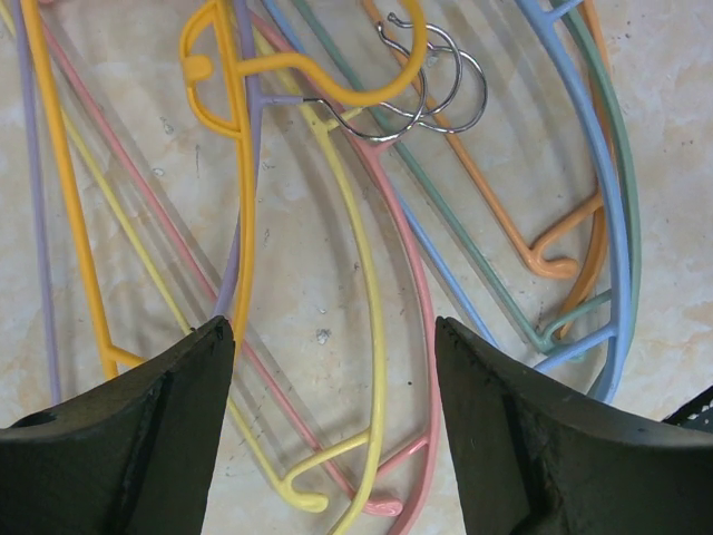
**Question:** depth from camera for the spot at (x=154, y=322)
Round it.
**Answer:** 26 cm

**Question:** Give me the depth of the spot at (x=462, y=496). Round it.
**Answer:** 12 cm

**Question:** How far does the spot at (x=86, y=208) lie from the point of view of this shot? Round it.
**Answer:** 26 cm

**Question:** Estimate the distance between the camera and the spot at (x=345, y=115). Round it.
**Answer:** 27 cm

